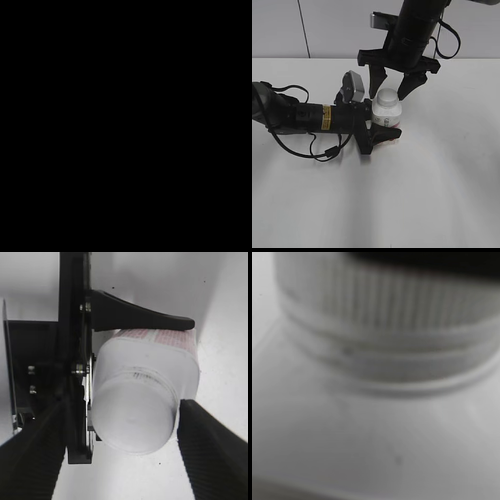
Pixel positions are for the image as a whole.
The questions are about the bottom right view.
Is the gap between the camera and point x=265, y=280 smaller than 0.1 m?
no
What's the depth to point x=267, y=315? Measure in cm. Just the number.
27.2
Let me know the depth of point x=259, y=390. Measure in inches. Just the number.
7.7
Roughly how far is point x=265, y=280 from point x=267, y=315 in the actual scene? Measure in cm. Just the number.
7.1
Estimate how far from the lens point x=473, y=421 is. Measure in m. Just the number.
0.187
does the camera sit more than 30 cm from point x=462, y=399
no
